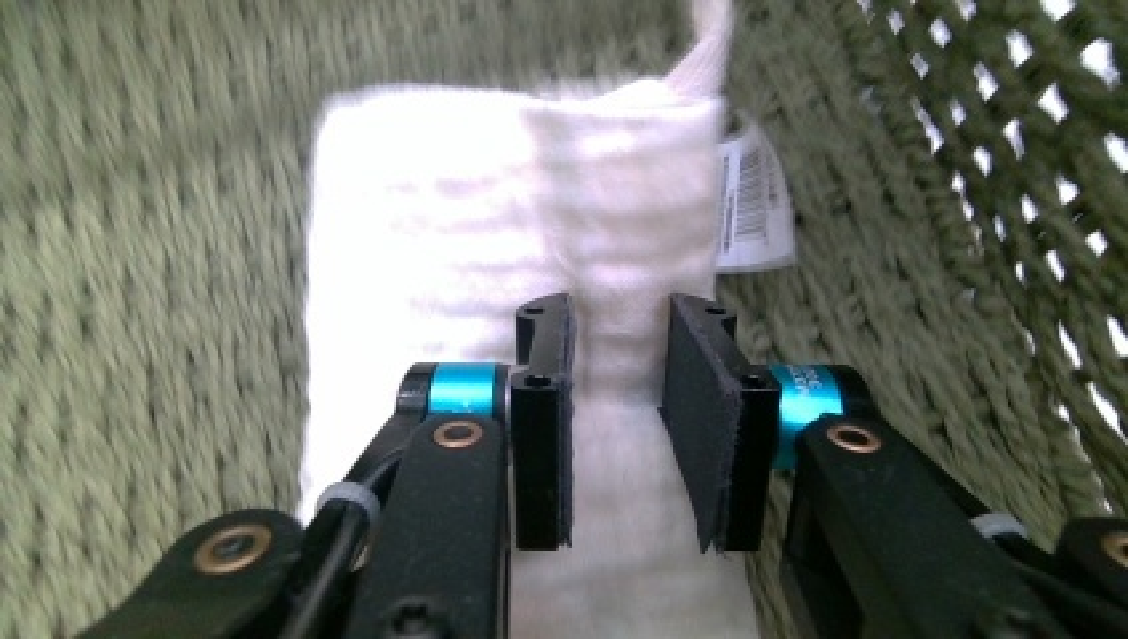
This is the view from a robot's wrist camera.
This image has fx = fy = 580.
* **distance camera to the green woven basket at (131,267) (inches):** 5.6
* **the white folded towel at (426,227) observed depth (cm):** 13.1
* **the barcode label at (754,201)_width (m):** 0.014
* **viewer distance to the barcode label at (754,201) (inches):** 5.0
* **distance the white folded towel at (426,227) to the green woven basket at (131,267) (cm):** 7.7
